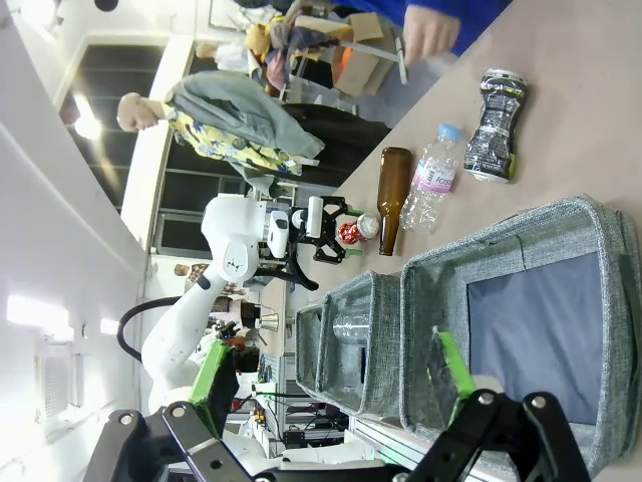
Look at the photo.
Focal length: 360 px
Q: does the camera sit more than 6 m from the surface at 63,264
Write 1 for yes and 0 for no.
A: 0
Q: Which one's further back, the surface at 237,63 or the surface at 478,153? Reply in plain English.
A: From the camera's viewpoint, the farther of the surface at 237,63 and the surface at 478,153 is the surface at 237,63.
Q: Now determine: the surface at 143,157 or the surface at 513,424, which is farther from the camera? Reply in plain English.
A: Comparing the surface at 513,424 and the surface at 143,157, the more distant object is the surface at 143,157.
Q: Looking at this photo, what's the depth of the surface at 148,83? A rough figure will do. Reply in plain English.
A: The distance between the lens and the surface at 148,83 is 4.7 m.
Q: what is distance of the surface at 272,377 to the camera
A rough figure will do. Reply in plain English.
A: The camera's distance to the surface at 272,377 comes out to 2.2 m.
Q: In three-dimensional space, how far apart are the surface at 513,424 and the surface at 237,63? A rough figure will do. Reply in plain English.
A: The surface at 513,424 and the surface at 237,63 are 4.2 m apart.
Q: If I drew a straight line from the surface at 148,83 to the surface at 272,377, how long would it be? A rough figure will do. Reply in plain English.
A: The distance separating the surface at 148,83 and the surface at 272,377 is roughly 4.7 m.
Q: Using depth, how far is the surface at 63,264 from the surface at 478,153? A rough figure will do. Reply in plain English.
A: Measured in 3D, the distance from the surface at 63,264 to the surface at 478,153 is 3.3 m.
